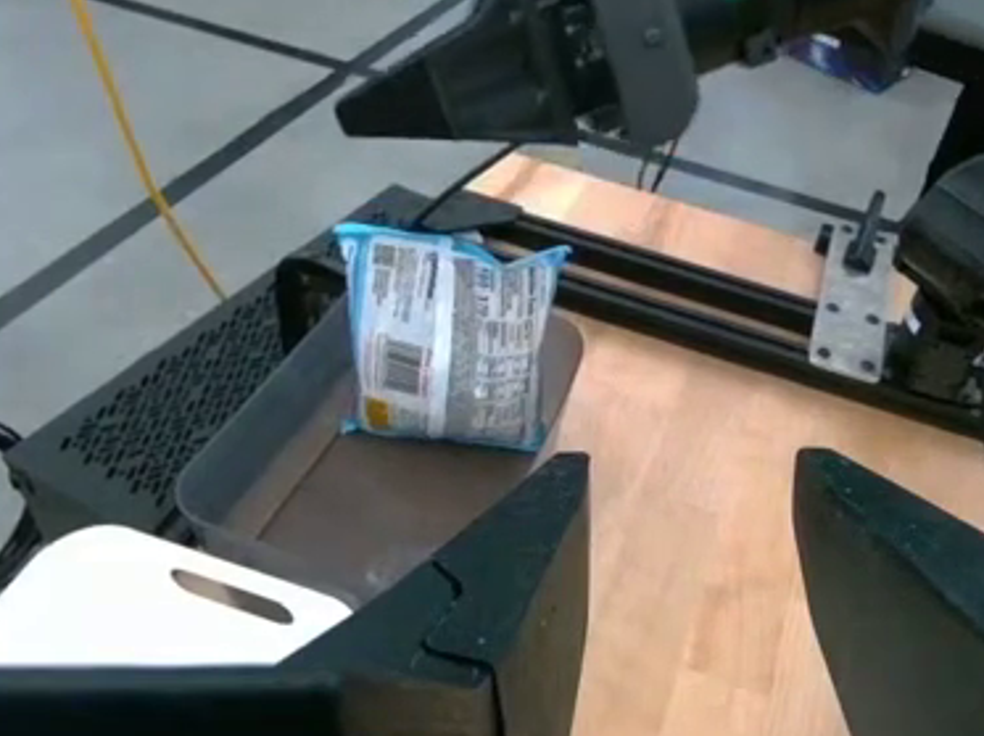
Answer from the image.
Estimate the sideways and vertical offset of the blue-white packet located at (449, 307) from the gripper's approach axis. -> The gripper should go 9.2 cm to the left and 8.6 cm down.
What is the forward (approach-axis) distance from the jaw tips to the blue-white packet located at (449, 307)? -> That'd be 32.5 cm.
